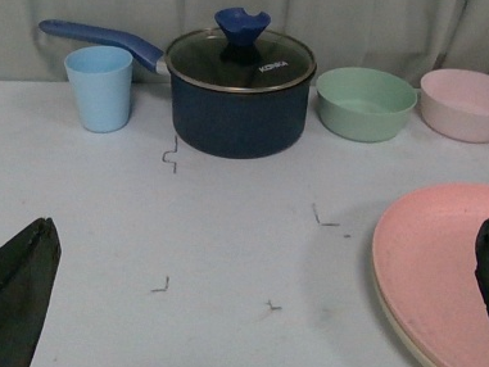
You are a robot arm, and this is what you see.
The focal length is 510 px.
| shift to point the jaws at the pink plate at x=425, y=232 (centimeters; use signs: + is right and down) | 18.1, 24.5 |
| estimated depth of the pink plate (centimeters) | 44.9 |
